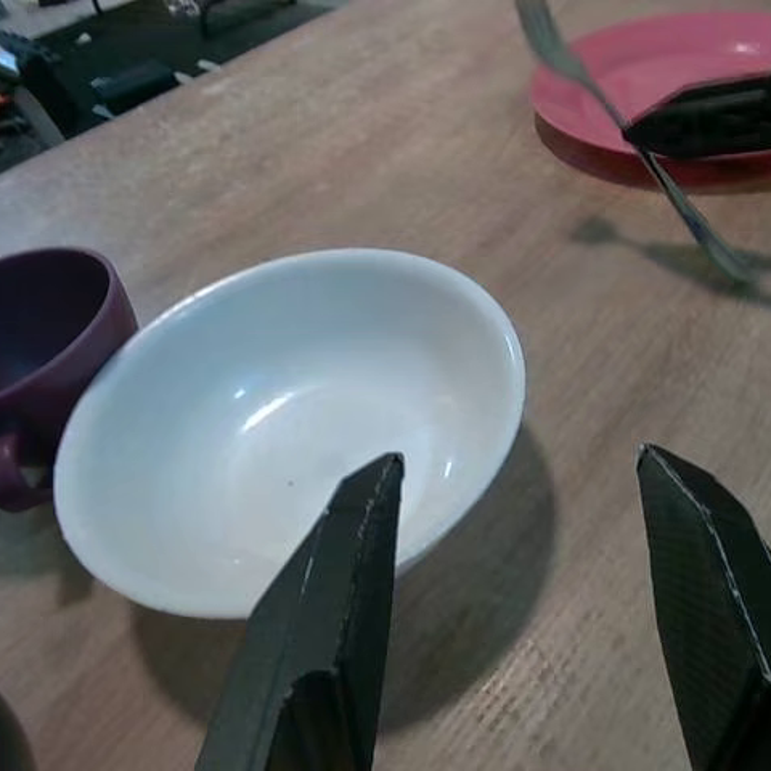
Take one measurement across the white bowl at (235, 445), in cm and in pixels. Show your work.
Physical span ≈ 15.4 cm
Endpoints: (54, 500), (522, 360)
Span in pixels = √((522 - 54)² + (500 - 360)²) = 488 px
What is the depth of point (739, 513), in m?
0.083
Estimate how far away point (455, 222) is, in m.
0.366
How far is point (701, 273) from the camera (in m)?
0.307
